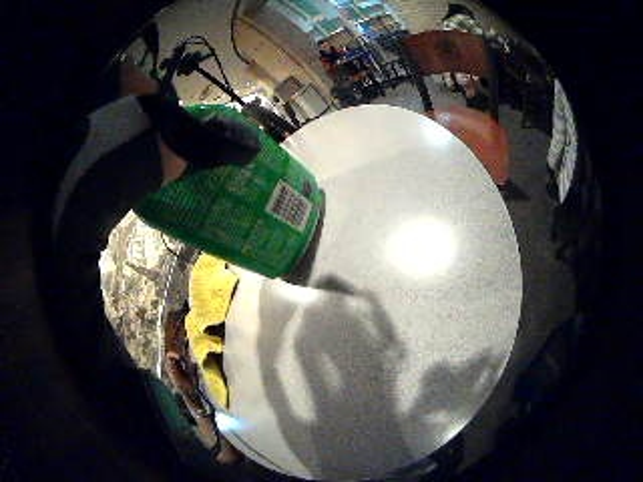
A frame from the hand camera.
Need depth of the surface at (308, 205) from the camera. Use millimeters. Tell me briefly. Seen from the camera, the surface at (308, 205) lies at a depth of 123 mm.
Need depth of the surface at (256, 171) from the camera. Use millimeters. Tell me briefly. Seen from the camera, the surface at (256, 171) lies at a depth of 85 mm.
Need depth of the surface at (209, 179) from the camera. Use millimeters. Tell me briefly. Seen from the camera, the surface at (209, 179) lies at a depth of 67 mm.
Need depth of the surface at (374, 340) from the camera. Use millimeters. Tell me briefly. Seen from the camera, the surface at (374, 340) lies at a depth of 70 mm.
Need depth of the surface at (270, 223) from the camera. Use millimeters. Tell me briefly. Seen from the camera, the surface at (270, 223) lies at a depth of 99 mm.
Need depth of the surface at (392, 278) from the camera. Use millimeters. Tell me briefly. Seen from the camera, the surface at (392, 278) lies at a depth of 81 mm.
